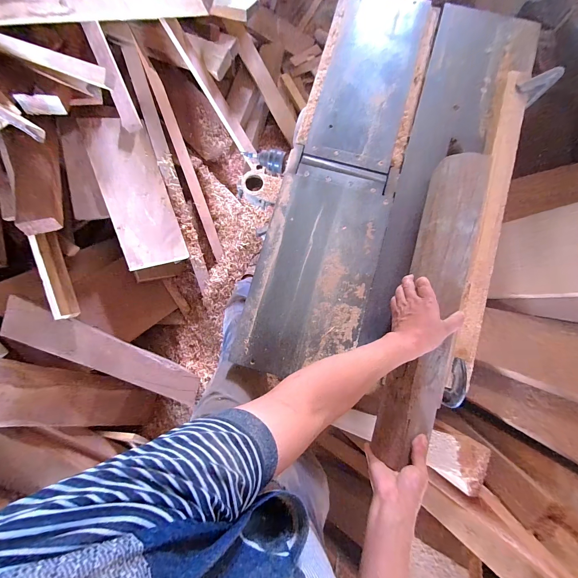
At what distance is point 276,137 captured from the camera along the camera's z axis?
1367 millimetres

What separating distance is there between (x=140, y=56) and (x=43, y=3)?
37.6 cm

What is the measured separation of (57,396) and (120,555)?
1097 mm

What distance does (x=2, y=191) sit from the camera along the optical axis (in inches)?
37.04

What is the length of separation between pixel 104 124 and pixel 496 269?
134.1 cm

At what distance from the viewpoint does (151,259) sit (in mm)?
966

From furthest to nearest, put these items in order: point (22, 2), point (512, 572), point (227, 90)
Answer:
point (227, 90), point (22, 2), point (512, 572)

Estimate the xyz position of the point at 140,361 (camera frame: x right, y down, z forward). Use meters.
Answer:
(-0.566, 0.278, 1.016)

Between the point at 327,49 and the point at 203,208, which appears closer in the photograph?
the point at 327,49

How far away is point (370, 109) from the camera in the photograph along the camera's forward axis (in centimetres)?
65.5

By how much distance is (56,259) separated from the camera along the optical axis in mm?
846

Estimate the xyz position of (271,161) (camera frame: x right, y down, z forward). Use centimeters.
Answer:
(-4.4, -31.8, 67.7)

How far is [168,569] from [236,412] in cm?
11.6

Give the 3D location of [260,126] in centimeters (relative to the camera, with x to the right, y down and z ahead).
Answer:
(-14.2, -80.8, 135.2)

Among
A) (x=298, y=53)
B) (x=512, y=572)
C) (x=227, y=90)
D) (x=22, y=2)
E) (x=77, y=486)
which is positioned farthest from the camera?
(x=298, y=53)

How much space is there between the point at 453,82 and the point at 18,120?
103.2 centimetres

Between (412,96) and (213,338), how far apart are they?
1072mm

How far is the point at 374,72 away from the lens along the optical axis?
2.205 feet

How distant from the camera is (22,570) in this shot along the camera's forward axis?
0.112 m

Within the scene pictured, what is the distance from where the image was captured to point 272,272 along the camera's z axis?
606mm

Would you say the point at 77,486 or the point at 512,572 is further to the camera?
the point at 512,572

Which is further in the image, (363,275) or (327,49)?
(327,49)

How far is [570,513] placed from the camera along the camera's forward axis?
0.491 metres
